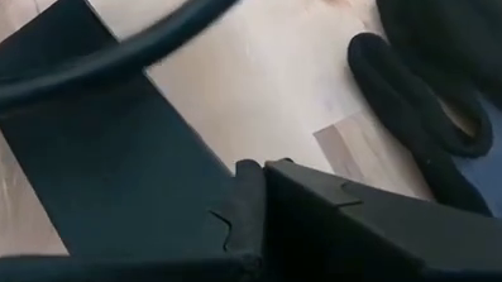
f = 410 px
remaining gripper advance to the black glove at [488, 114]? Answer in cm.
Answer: 4.1
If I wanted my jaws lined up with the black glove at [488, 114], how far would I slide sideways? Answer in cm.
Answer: 8.5 right
